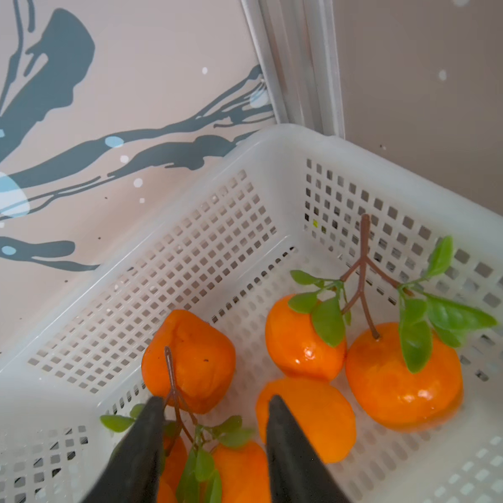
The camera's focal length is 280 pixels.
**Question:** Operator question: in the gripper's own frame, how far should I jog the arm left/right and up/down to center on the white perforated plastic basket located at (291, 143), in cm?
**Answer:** 6.1 cm right / 5.7 cm up

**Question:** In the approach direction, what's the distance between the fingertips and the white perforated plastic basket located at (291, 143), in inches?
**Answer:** 6.9 in

